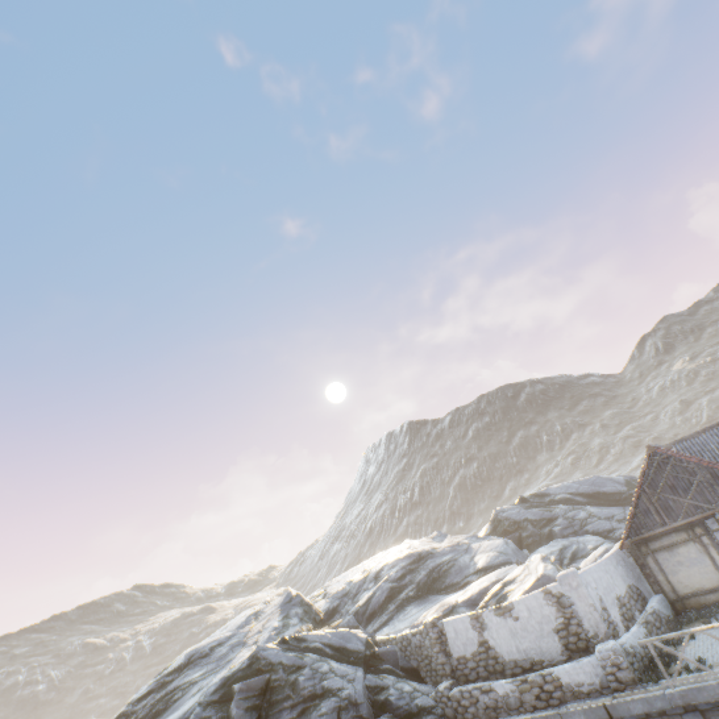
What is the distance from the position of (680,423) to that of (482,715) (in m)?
78.9

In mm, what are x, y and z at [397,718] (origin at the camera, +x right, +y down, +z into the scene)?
(1386, 12920, 15104)

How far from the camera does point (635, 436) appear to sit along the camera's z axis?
7678 centimetres

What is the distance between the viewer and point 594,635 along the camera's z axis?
13.5 m

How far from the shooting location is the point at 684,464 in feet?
53.4

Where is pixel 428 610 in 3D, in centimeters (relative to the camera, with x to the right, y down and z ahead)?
(379, 1359, 2264)

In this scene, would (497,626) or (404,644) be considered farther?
(404,644)

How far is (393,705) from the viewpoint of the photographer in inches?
606

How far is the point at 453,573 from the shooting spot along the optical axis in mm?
27674

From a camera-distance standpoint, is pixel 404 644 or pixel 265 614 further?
pixel 265 614

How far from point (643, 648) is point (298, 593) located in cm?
1848

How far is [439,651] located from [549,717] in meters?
4.63

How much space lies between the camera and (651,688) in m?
11.5

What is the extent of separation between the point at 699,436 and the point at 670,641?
11796 mm

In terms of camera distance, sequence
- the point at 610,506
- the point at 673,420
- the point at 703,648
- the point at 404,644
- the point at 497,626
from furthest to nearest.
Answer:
1. the point at 673,420
2. the point at 610,506
3. the point at 404,644
4. the point at 497,626
5. the point at 703,648

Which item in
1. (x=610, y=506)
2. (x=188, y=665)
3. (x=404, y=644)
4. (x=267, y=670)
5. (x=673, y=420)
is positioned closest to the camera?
(x=267, y=670)

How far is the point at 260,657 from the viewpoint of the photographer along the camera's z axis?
56.4 feet

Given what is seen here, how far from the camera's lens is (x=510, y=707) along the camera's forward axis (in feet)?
45.6

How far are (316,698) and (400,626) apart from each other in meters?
7.96

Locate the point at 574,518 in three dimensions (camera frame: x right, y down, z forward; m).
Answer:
(17.06, 12.59, 32.65)

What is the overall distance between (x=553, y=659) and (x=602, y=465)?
71778 millimetres

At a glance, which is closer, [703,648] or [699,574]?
[703,648]

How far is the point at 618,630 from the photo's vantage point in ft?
45.7
